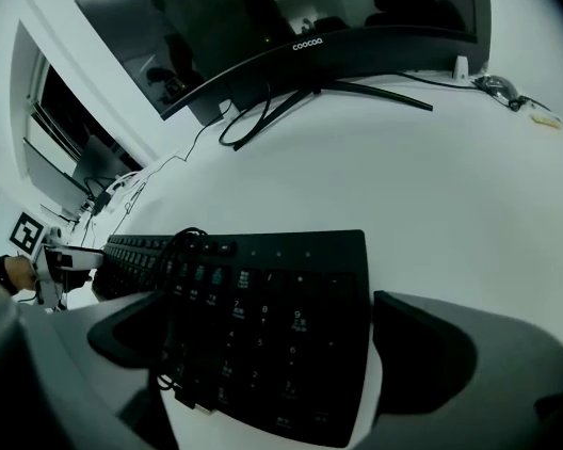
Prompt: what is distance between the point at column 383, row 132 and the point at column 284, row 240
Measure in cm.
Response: About 18.0 centimetres

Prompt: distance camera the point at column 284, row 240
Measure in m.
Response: About 0.114 metres

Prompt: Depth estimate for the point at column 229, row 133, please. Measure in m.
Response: About 0.303 metres

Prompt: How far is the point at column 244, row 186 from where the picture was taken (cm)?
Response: About 19.6 centimetres

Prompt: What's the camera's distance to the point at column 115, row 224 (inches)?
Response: About 12.9 inches

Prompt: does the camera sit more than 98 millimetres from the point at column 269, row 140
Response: Yep

